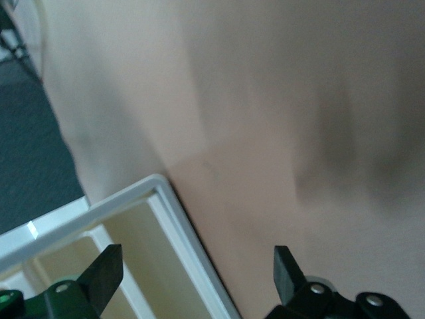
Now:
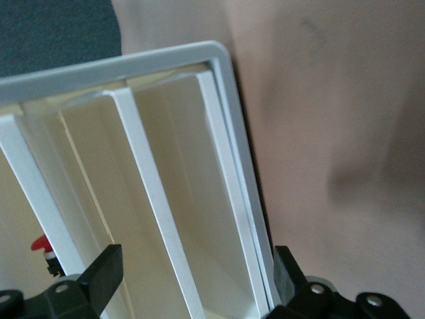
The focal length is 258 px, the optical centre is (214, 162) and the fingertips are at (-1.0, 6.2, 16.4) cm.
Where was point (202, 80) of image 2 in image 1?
[152, 202]
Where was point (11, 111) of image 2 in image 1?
[21, 268]
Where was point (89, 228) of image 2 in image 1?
out of view
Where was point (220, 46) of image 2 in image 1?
[159, 178]
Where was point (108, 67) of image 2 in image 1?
[84, 217]
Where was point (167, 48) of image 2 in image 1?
[123, 191]
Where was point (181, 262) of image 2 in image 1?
out of view
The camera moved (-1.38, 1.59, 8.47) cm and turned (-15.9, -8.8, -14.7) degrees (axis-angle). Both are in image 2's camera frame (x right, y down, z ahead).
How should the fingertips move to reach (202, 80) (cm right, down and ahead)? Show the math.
In image 1: (152, 202)
Lens distortion: small
Corrected for the turn = (152, 202) rotated by (15.9, 8.8, 14.7) degrees = (194, 119)
Disparity in y = 119 - 80 = 39 px
Pixels from centre = 119 - 162 = -43 px
Depth = (focal length · move down - pixels from centre · move ahead) / disparity = (258 · 1.59 - (-43) · 8.47) / 39 = (410.22 - (-364.21)) / 39 = 774.43 / 39 = 19.9 cm
Right of the camera = (x - centre x) · depth / focal length = (202 - 214) · 19.9 / 258 = -0.9 cm
Down from the camera = (y - centre y) · depth / focal length = (80 - 162) · 19.9 / 258 = -6.3 cm
Offset = (right, down, depth) - fingertips = (-0.9, -6.3, 19.9) - (-1.0, 6.2, 16.4) = (0.1, -12.5, 3.5) cm
Between the fingers? no
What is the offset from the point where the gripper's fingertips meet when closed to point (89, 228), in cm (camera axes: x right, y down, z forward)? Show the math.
In image 1: out of view, so can't triangulate
Depth by eye ≈ 21.2 cm
Right of the camera = (x - centre x) · depth / focal length = (89 - 214) · 21.2 / 258 = -10.3 cm
Down from the camera = (y - centre y) · depth / focal length = (228 - 162) · 21.2 / 258 = 5.4 cm
Offset = (right, down, depth) - fingertips = (-10.3, 5.4, 21.2) - (-1.0, 6.2, 16.4) = (-9.3, -0.8, 4.8) cm
Between the fingers? no
